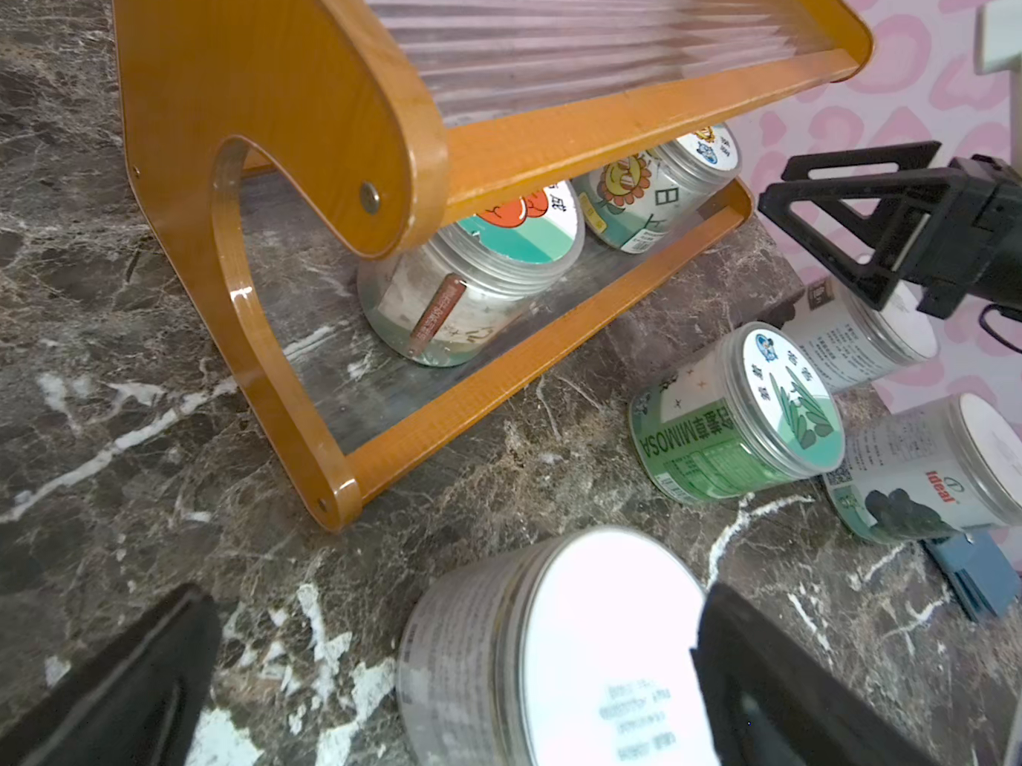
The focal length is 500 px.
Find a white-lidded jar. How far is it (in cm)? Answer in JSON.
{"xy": [936, 474], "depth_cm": 34.3}
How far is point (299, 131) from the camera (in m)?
0.118
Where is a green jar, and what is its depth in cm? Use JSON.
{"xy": [738, 418], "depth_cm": 26.6}
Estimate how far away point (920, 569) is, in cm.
41.5
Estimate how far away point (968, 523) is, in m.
0.340
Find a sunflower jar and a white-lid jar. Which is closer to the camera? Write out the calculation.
Sunflower jar: pixel (659, 184), depth: about 33.9 cm
White-lid jar: pixel (441, 295), depth: about 21.7 cm
Depths: 21.7 < 33.9
Answer: white-lid jar
